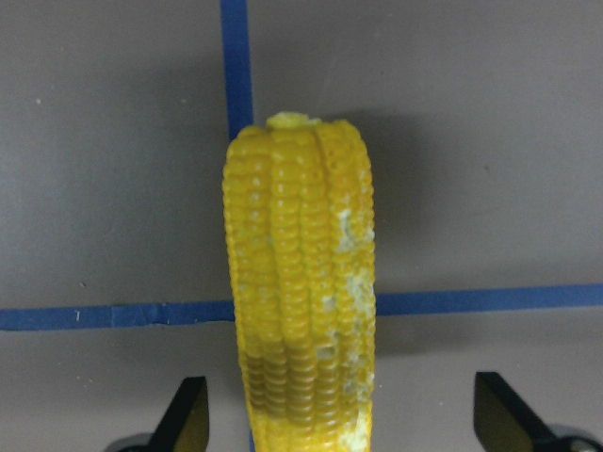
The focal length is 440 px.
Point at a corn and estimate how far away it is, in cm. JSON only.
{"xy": [298, 184], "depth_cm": 12.8}
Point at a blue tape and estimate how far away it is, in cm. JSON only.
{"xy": [239, 80], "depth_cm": 16.9}
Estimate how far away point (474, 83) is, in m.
0.17
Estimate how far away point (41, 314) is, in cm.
18.3
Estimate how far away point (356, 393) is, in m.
0.15
